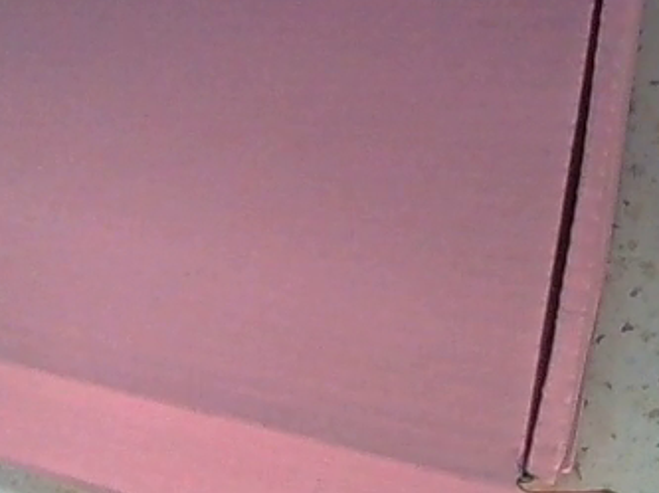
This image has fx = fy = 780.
### Please determine how far apart the point at (602, 175) and the point at (72, 105) are. Measure in centimeters.
around 13.4 cm

### Please determine how far apart the point at (264, 355) and the point at (297, 444) are. Measure in centimeters.
around 2.0 cm

### Please determine how far apart the point at (204, 426) and the point at (638, 210) are. Measure in centimeters.
around 10.4 cm

### Which one is more in the foreground, the point at (248, 470) or the point at (72, 105)?
the point at (248, 470)

### Okay, how far behind the point at (602, 175) does the point at (204, 426) sit (centimeters)?
around 2.8 cm

### What's the depth of the point at (638, 210) in this frame (centimeters)?
around 16.1 cm

### How far does the point at (297, 444) lie from the point of view of this shot (centimeters)?
around 15.7 cm

